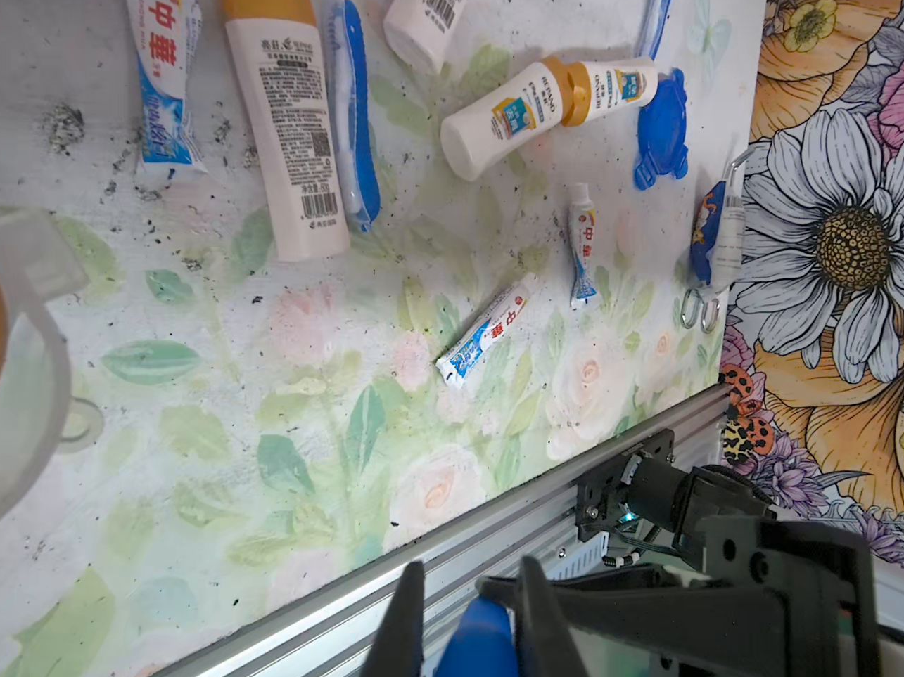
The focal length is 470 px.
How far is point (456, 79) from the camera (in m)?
0.31
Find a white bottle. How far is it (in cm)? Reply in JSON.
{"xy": [422, 14], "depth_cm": 25.4}
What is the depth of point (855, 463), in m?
0.65
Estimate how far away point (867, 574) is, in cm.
13.4
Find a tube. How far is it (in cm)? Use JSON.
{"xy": [459, 360], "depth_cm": 33.5}
